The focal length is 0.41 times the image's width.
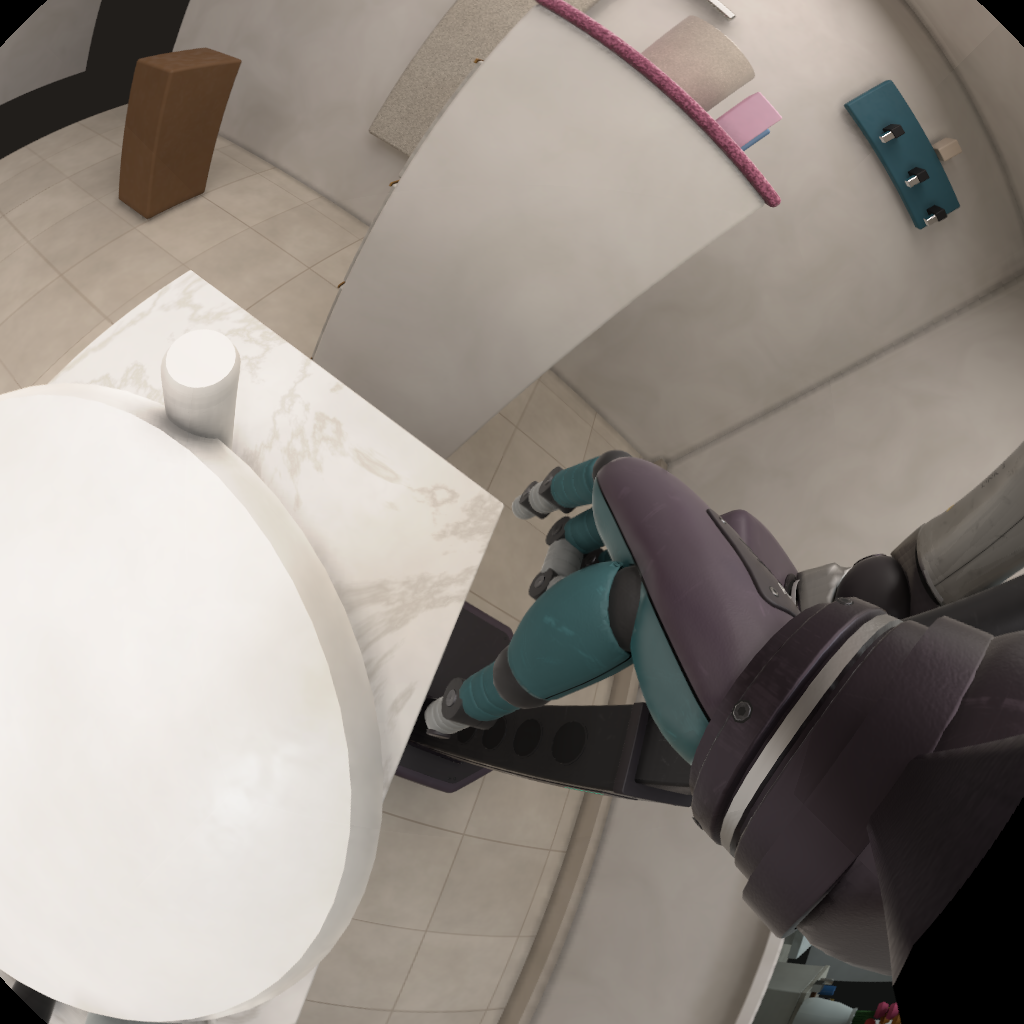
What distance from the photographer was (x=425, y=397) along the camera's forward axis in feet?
3.131

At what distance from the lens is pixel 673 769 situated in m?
0.374

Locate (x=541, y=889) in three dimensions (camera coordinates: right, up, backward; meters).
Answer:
(0.111, -1.424, -1.115)

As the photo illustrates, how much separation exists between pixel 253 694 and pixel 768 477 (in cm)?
202.6

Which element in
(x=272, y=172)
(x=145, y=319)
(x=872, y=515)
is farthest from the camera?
(x=272, y=172)

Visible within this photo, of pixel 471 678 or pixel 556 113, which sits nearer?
pixel 471 678

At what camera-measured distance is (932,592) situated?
0.759 feet

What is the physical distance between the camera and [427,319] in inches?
30.70

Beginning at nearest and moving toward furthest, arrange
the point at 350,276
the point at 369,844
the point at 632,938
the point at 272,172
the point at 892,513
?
the point at 369,844 < the point at 350,276 < the point at 632,938 < the point at 892,513 < the point at 272,172

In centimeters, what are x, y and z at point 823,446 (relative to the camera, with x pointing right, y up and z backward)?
(139.0, 29.2, -148.5)

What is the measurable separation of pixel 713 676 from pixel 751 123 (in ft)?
2.663

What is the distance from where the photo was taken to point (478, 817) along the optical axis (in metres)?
1.123

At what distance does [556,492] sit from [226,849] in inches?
12.81

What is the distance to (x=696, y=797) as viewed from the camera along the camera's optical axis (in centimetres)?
5.8

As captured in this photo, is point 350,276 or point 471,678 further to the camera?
point 350,276

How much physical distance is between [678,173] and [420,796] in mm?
1590

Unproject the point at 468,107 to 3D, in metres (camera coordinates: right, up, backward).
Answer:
(-0.067, 0.625, -0.425)

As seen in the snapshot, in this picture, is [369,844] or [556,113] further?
[556,113]

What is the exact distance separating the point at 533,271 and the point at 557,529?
622 mm

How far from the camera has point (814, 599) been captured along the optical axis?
40.0 cm

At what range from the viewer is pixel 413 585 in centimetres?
49.1

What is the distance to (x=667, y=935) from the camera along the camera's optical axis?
763mm

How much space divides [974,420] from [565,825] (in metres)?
2.222
